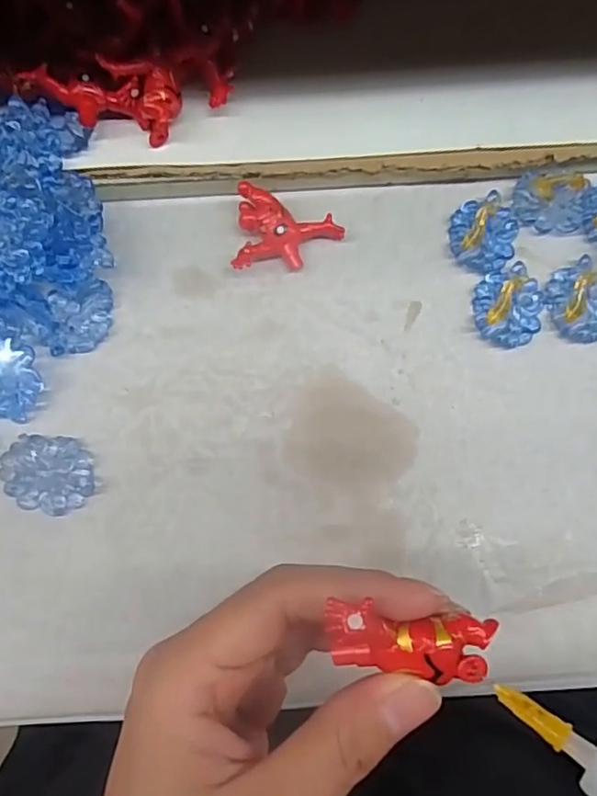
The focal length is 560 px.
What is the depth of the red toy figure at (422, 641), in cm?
14.0
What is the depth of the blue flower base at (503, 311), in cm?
24.1
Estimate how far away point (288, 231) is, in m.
0.24
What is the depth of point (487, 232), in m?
0.24
